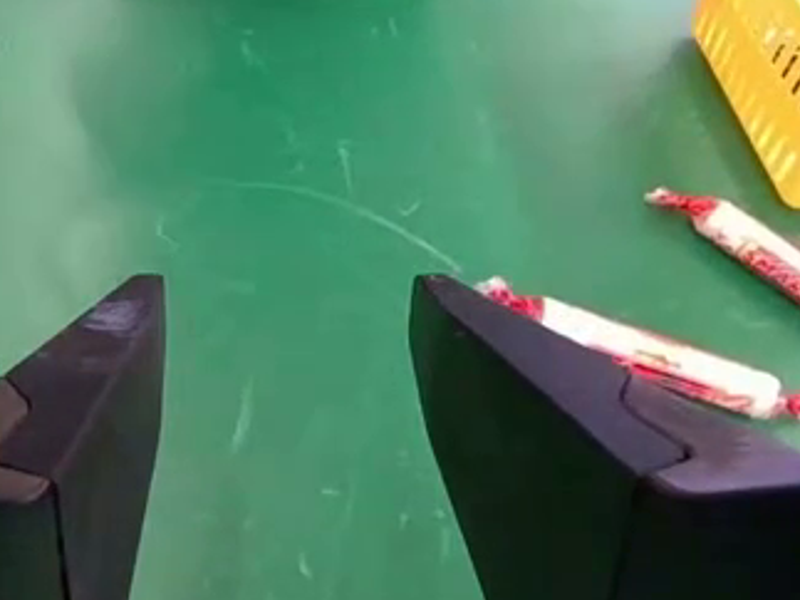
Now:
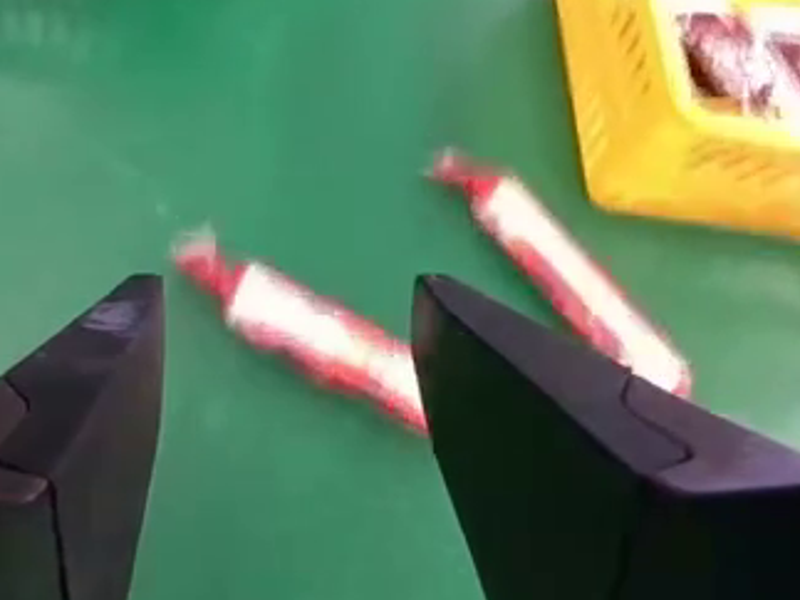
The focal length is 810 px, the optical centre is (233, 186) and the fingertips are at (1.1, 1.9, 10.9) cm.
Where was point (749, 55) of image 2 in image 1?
out of view
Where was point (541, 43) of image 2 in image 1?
[700, 90]
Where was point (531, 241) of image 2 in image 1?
[756, 243]
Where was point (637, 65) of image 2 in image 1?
out of view
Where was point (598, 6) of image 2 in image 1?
[756, 48]
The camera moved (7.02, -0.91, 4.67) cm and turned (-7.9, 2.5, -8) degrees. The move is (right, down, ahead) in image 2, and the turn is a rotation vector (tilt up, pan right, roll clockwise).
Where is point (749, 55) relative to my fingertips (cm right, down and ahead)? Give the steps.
In image 1: out of view, so can't triangulate
Estimated depth ≈ 23.7 cm
Right of the camera ≈ 15.3 cm
Down from the camera ≈ -3.9 cm
Offset = (right, down, depth) - fingertips = (15.3, -3.9, 23.7) - (1.1, 1.9, 10.9) = (14.2, -5.8, 12.8) cm
Would closing now pinch that exact spot? no
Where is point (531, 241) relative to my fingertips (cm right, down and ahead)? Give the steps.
In image 1: (756, 243)
Lens distortion: small
Corrected for the turn = (756, 243) rotated by (7.9, -2.5, 8) degrees = (700, 199)
Shift in x = 700 - 531 = 169 px
Pixels from centre = 700 - 233 = 467 px
Depth = (focal length · move right - pixels from centre · move ahead) / shift = (810 · 7.02 - 467 · 4.67) / 169 = (5686.2 - 2180.89) / 169 = 3505.31 / 169 = 20.7 cm
Right of the camera = (x - centre x) · depth / focal length = (531 - 233) · 20.7 / 810 = 7.6 cm
Down from the camera = (y - centre y) · depth / focal length = (241 - 186) · 20.7 / 810 = 1.4 cm
Offset = (right, down, depth) - fingertips = (7.6, 1.4, 20.7) - (1.1, 1.9, 10.9) = (6.5, -0.5, 9.8) cm
Would closing now pinch that exact spot? no
